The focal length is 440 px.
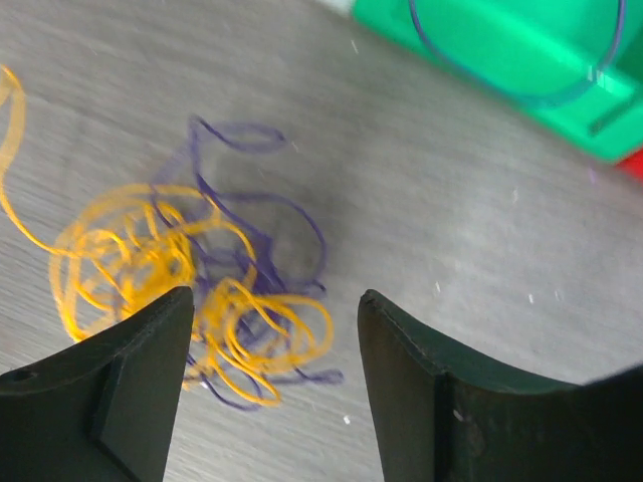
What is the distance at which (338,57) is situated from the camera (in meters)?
0.207

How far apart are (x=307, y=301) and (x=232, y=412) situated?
78mm

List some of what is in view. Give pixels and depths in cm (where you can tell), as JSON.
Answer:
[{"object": "green bin", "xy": [554, 60], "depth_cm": 16.2}, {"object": "purple cable", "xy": [561, 97]}]

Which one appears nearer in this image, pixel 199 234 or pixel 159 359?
pixel 159 359

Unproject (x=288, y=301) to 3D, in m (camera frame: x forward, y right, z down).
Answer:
(0.224, -0.017, 0.031)

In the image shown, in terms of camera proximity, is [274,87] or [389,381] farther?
[274,87]

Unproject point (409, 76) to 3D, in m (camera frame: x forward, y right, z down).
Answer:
(0.208, 0.041, -0.077)

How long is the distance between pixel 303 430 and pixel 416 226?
127 mm

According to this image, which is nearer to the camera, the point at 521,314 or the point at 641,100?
the point at 641,100

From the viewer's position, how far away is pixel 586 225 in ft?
0.711

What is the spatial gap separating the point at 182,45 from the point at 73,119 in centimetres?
6.9

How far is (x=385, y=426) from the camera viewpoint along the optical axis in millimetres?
114

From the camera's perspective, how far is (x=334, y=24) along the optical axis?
20.5cm

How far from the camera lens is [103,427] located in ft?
0.240

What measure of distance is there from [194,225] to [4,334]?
0.445 feet

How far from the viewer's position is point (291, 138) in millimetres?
214

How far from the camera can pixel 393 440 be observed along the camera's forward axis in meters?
0.107

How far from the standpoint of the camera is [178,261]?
0.208 meters
